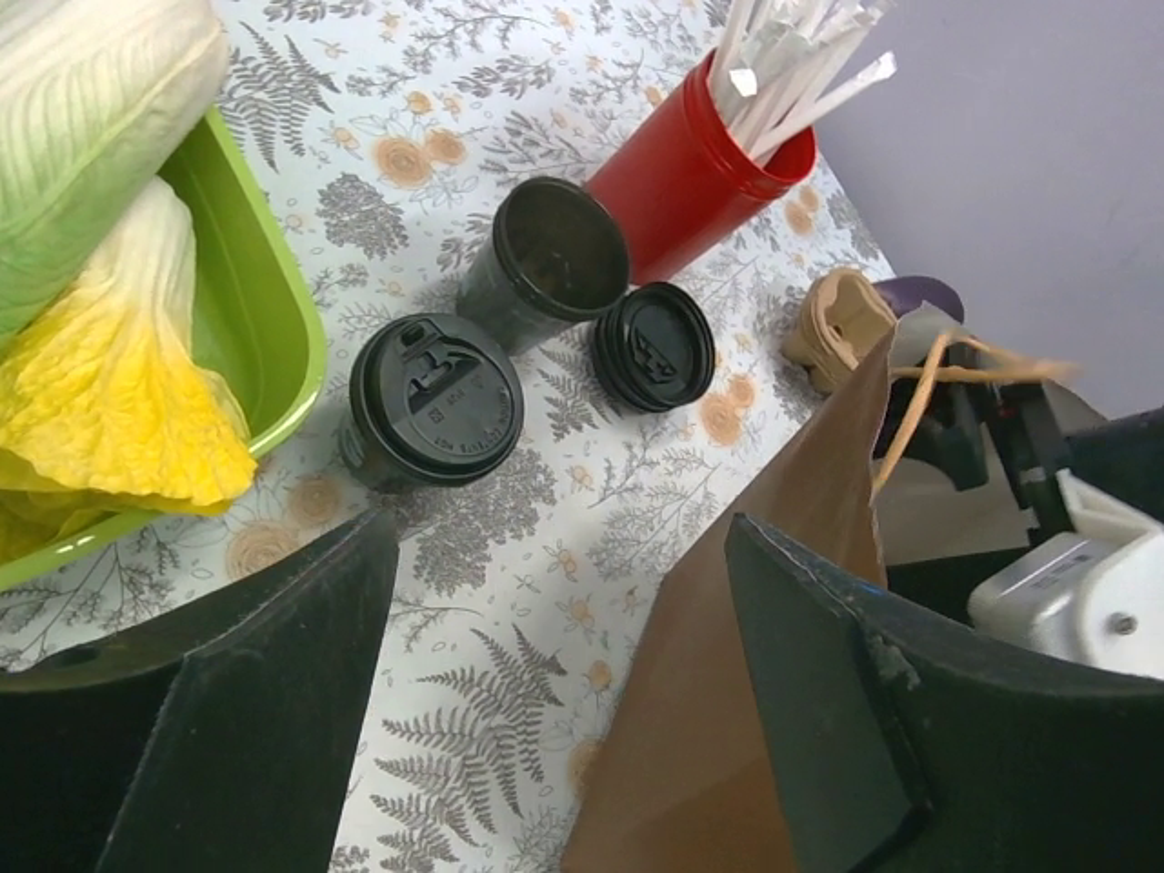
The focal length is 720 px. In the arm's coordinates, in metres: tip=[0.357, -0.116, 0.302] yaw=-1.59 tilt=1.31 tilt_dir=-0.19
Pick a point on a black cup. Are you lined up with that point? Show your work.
Black cup: pixel (439, 408)
Spot straight below the gripper: (288, 649)
Error right in the picture ≈ 0.035 m
Error up in the picture ≈ 0.107 m
Picture right, in the arm's axes = (cos(yaw), sin(yaw)) = (cos(-1.59), sin(-1.59)) = (-0.019, -1.000)
Picture up, in the arm's axes = (-sin(yaw), cos(yaw)) = (1.000, -0.019)
Move = error right × picture right + error up × picture up = 0.035 × (-0.019, -1.000) + 0.107 × (1.000, -0.019) = (0.106, -0.037) m
Target = tip + move = (0.357, -0.116) + (0.106, -0.037) = (0.463, -0.153) m
Distance to move = √(0.106² + (-0.037)²) = 0.112 m
Lined up (within 0.02 m)? 0.112 ≥ 0.02, so no
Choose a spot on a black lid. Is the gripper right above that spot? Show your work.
Black lid: pixel (652, 346)
Spot straight below the gripper: (288, 649)
Error right in the picture ≈ 0.217 m
Error up in the picture ≈ 0.224 m
Picture right, in the arm's axes = (cos(yaw), sin(yaw)) = (cos(-1.59), sin(-1.59)) = (-0.019, -1.000)
Picture up, in the arm's axes = (-sin(yaw), cos(yaw)) = (1.000, -0.019)
Move = error right × picture right + error up × picture up = 0.217 × (-0.019, -1.000) + 0.224 × (1.000, -0.019) = (0.220, -0.221) m
Target = tip + move = (0.357, -0.116) + (0.220, -0.221) = (0.577, -0.337) m
Distance to move = √(0.220² + (-0.221)²) = 0.312 m
Lined up (within 0.02 m)? 0.312 ≥ 0.02, so no
